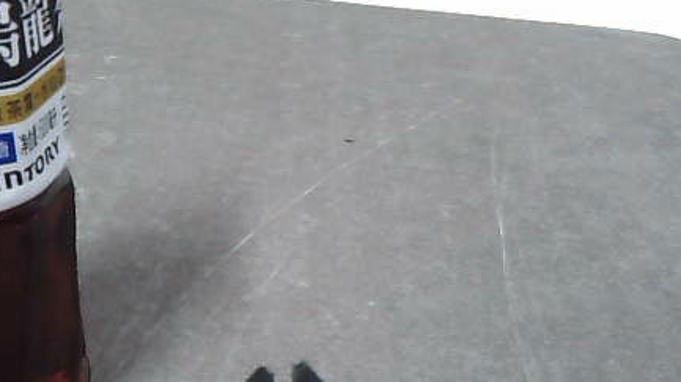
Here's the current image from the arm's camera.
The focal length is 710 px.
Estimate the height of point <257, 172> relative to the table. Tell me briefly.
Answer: It's 0.0 cm up.
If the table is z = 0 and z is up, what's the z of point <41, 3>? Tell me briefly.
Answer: Its height is 14.8 cm.
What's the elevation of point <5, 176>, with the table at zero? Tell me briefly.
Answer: It's 10.8 cm up.
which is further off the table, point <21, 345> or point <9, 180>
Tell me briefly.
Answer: It's point <9, 180>.
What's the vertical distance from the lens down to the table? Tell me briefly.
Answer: The camera is at 20.7 cm.
